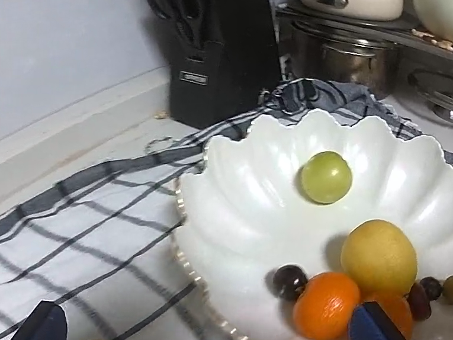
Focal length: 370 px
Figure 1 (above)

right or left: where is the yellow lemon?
Right.
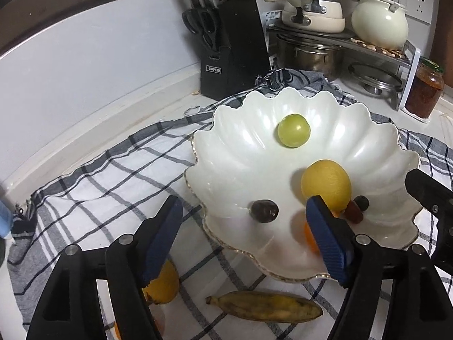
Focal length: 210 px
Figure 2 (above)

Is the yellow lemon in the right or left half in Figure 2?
Right.
